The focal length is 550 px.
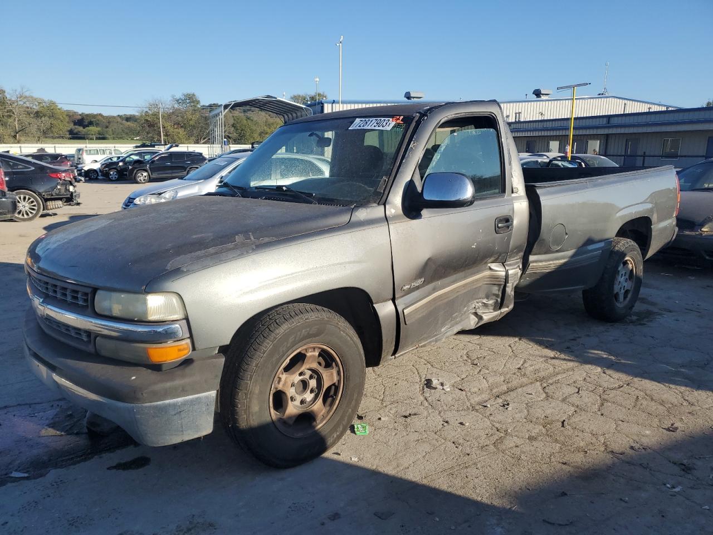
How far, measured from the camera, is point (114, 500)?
281cm

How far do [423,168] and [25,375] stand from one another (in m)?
3.45

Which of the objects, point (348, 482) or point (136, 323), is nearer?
point (136, 323)

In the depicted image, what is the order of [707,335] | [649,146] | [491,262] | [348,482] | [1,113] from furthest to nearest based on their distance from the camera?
[1,113]
[649,146]
[707,335]
[491,262]
[348,482]

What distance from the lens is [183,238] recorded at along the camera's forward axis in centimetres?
286

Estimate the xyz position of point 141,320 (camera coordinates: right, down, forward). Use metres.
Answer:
(-0.97, 0.24, 2.47)

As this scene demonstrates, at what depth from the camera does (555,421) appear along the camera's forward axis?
3.58 meters

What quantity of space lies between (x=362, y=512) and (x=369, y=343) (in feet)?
3.36

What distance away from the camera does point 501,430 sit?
3.47 meters

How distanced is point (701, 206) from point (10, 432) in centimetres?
830

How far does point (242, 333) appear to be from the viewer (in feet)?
9.09

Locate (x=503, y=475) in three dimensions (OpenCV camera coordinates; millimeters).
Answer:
(804, 1137, 2994)

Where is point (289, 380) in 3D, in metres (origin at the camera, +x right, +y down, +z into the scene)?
(-0.36, 0.61, 2.95)

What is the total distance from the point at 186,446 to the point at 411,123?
8.18ft

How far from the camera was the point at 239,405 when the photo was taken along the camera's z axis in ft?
8.86

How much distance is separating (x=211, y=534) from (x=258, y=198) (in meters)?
2.05

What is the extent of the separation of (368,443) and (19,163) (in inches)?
512

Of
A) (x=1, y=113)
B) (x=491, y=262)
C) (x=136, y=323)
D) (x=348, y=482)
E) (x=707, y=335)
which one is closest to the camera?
(x=136, y=323)

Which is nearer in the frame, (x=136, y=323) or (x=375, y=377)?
(x=136, y=323)

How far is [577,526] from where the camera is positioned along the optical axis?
2.58 meters

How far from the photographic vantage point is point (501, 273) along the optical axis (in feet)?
13.6

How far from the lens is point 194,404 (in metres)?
2.56

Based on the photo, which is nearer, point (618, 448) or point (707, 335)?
point (618, 448)
